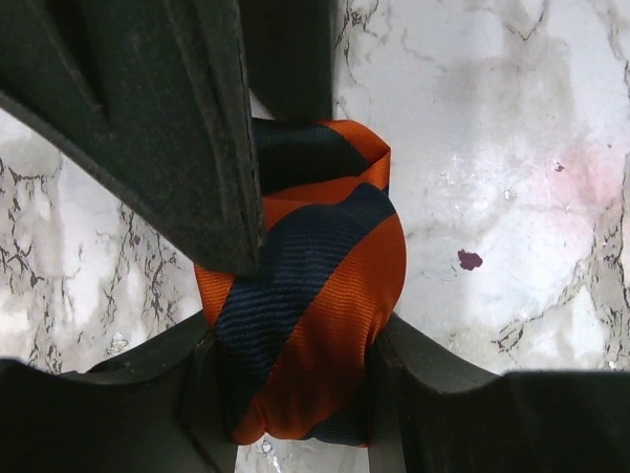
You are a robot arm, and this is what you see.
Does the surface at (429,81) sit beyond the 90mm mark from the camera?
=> yes
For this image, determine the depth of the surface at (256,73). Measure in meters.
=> 0.148m
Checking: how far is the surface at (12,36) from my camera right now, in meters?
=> 0.063m
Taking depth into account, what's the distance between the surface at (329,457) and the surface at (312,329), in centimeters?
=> 8.9cm
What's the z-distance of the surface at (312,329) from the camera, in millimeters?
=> 92mm
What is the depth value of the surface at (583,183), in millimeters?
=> 155mm
